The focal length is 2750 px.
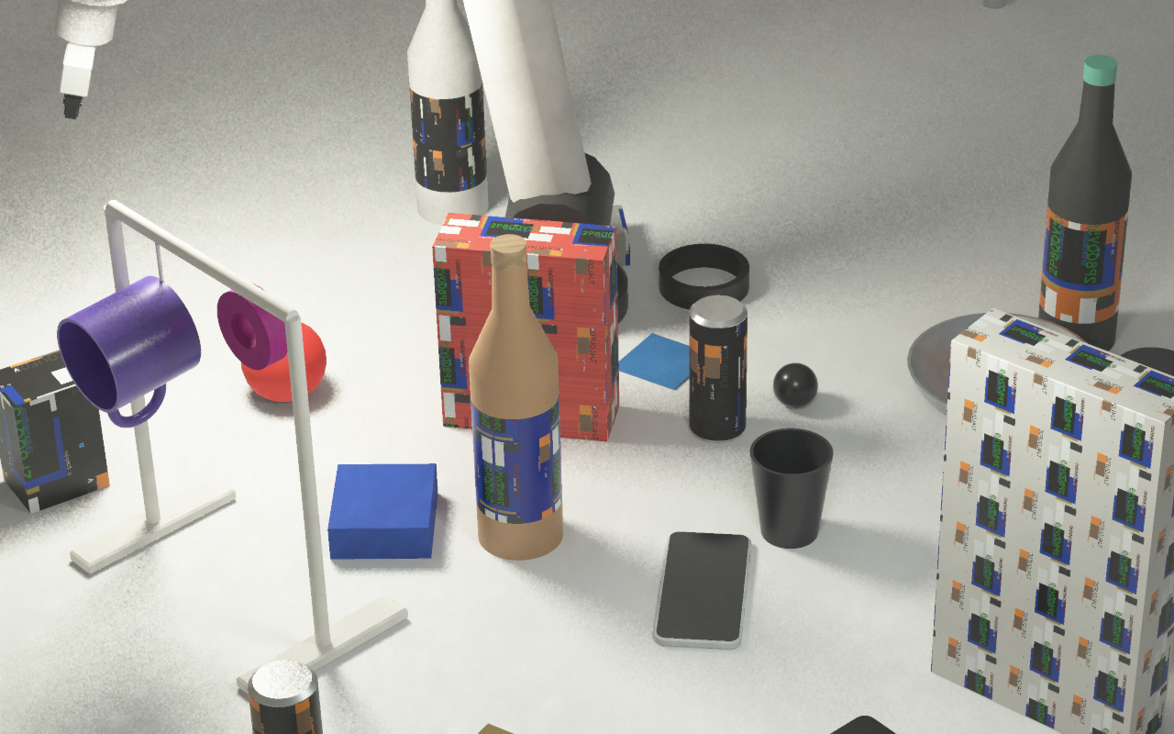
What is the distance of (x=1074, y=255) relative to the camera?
2.606 meters

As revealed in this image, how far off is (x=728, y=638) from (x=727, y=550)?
12.1 centimetres

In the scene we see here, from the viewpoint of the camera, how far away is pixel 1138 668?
212.8 centimetres

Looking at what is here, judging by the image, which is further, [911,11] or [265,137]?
[911,11]

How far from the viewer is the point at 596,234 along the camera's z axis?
8.180 ft

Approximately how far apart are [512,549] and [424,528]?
7.9 cm

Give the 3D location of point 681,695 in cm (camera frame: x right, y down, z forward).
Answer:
(7.7, 27.0, 225.9)

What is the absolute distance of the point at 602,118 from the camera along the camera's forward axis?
3096 millimetres

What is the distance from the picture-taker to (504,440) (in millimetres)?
2347

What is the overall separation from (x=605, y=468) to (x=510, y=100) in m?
0.361

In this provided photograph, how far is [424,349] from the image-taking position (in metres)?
2.705

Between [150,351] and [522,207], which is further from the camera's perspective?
[522,207]

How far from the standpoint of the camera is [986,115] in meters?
3.084

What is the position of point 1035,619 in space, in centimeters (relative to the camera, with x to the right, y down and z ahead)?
(35.4, 20.0, 217.2)

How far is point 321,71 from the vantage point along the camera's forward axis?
3.208 metres

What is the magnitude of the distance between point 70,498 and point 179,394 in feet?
0.618

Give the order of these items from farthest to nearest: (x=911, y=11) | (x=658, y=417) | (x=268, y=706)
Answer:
(x=911, y=11)
(x=658, y=417)
(x=268, y=706)
